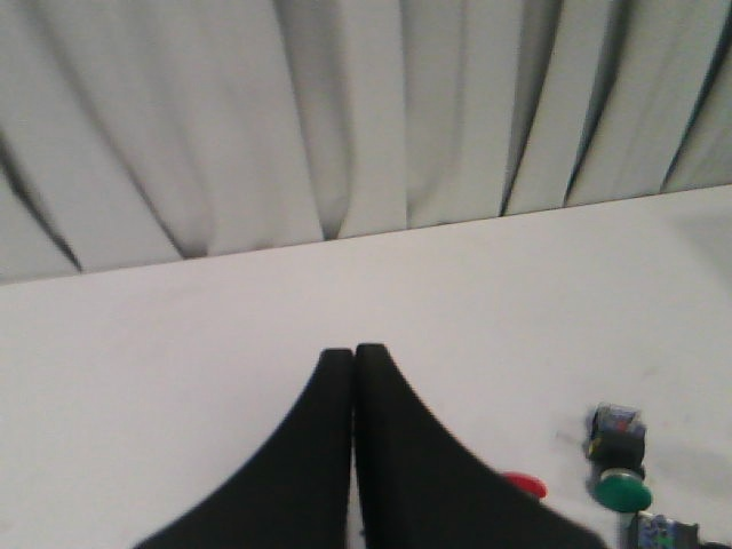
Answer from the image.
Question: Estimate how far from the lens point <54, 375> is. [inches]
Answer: 20.8 in

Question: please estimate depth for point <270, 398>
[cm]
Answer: 49.7 cm

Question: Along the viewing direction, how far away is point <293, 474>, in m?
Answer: 0.071 m

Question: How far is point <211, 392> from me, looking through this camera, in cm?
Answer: 50.5 cm

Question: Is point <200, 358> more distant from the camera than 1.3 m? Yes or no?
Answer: no

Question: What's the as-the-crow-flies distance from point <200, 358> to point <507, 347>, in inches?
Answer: 11.5 in

